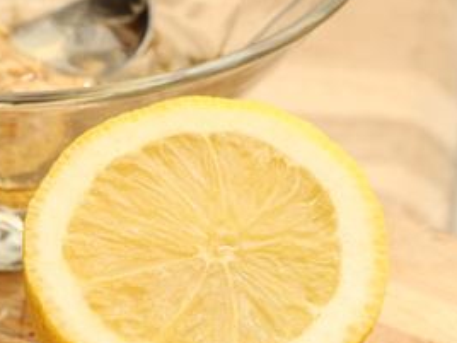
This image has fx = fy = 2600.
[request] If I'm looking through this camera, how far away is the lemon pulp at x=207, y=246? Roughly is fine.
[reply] 0.44 meters.
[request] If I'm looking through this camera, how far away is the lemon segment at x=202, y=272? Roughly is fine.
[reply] 0.44 meters.
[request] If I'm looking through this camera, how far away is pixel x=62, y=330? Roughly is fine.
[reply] 0.44 meters.
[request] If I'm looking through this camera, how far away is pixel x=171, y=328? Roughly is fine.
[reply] 0.44 meters.
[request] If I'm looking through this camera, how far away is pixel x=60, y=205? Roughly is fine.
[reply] 0.45 meters.
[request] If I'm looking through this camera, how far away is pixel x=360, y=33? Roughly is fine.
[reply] 0.65 meters.
